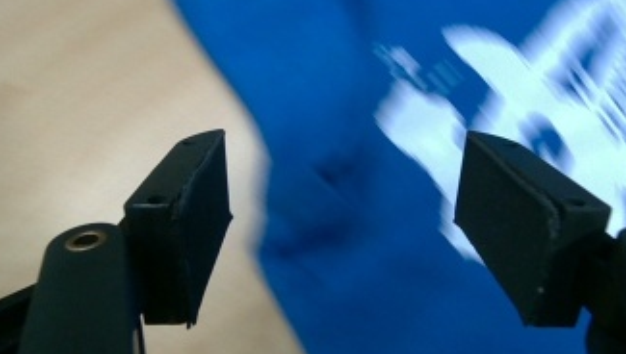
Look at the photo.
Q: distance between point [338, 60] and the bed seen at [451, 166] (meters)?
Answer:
No bed visible.
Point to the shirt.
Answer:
[497, 52]
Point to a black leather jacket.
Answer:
Not found.
